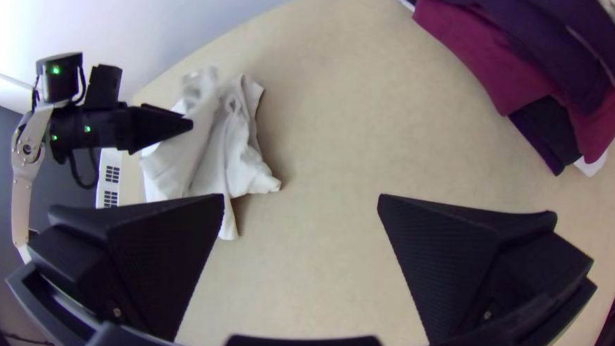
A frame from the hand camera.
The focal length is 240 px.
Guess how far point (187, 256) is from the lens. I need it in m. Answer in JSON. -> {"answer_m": 0.073}
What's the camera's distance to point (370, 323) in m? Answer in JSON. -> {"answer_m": 0.240}
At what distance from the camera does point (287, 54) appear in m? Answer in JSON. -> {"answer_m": 0.336}
